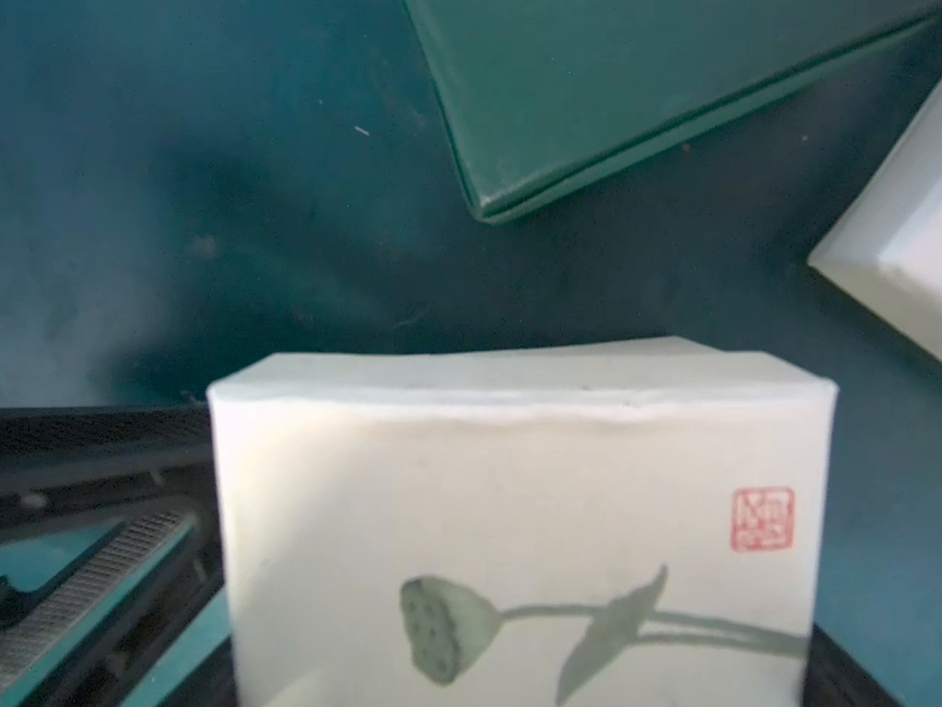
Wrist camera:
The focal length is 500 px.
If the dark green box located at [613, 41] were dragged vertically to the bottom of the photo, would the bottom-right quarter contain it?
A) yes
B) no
A
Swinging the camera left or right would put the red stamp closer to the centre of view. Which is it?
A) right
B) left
A
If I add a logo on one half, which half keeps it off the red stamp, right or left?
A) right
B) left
B
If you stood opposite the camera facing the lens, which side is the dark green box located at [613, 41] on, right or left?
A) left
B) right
A
